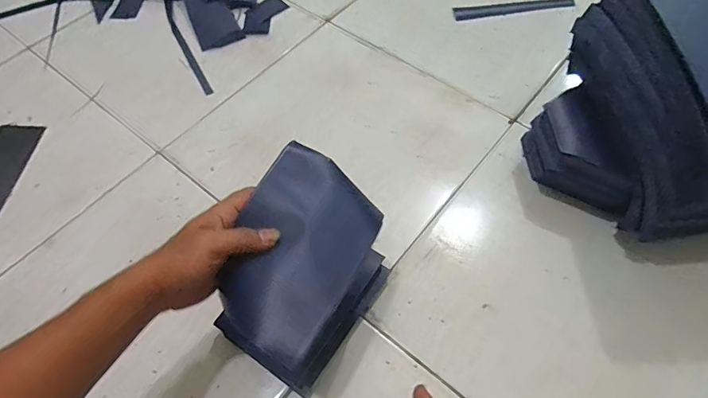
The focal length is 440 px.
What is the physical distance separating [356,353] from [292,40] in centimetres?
56.8

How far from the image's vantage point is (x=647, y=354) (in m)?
0.515

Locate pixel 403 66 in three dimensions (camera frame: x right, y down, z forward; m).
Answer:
(0.087, -0.231, 0.772)

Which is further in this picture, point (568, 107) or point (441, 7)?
point (441, 7)

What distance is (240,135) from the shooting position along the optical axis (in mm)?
699

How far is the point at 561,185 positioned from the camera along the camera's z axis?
1.949ft

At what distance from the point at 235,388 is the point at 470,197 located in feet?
1.308

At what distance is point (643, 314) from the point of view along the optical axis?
0.540 m

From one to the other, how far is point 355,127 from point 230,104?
0.715 ft

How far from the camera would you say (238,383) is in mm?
521

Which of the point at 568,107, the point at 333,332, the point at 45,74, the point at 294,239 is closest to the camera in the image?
the point at 294,239

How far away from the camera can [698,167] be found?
44.2cm

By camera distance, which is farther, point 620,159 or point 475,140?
point 475,140

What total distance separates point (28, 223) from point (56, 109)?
0.221 meters

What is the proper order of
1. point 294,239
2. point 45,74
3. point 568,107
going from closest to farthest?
point 294,239
point 568,107
point 45,74

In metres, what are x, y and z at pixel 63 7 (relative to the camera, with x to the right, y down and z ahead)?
(-0.582, -0.383, 0.888)

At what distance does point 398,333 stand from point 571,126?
1.162 feet

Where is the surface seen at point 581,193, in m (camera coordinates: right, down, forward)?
(0.301, -0.007, 0.585)

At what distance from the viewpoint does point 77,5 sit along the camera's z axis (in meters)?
0.895

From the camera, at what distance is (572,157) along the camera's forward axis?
567 mm

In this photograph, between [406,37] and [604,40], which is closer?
[604,40]

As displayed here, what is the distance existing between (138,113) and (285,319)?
0.510 metres

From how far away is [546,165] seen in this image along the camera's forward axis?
23.14 inches
